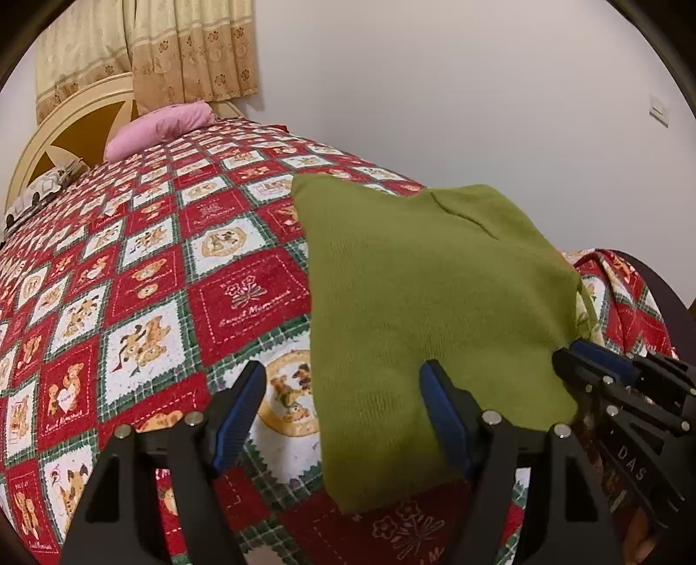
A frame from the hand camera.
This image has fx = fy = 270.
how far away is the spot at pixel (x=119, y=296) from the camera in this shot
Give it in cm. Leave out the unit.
19.3
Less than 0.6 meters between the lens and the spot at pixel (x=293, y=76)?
no
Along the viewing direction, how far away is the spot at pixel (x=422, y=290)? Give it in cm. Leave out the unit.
13.3
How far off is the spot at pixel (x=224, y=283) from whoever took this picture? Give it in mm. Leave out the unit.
201
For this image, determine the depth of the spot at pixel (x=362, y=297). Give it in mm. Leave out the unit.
132
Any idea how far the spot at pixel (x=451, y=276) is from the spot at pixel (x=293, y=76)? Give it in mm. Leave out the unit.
1931
